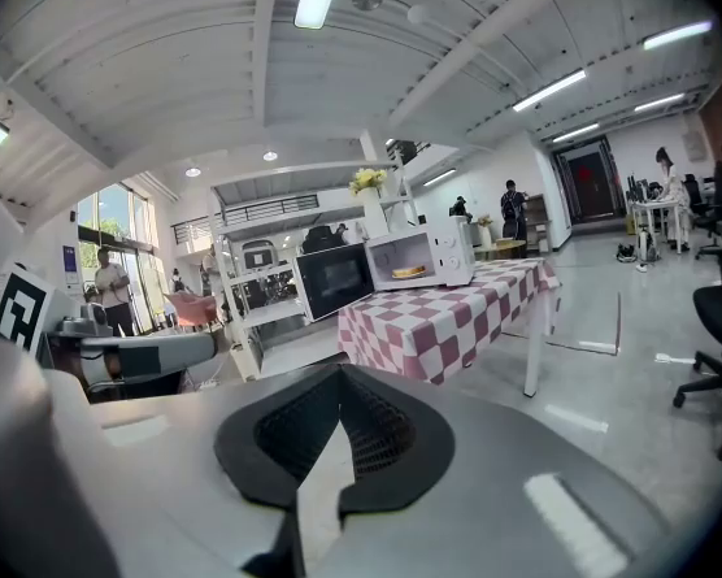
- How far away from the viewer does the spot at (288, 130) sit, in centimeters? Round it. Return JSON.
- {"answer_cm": 183}
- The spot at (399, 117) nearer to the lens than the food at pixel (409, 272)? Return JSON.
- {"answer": false}
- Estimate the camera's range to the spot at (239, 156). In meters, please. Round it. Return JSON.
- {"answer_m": 3.02}
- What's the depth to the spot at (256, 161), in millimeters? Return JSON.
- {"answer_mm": 3058}
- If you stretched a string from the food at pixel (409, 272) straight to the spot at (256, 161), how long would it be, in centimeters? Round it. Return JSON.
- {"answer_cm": 400}
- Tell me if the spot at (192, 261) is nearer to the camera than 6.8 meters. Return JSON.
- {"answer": true}
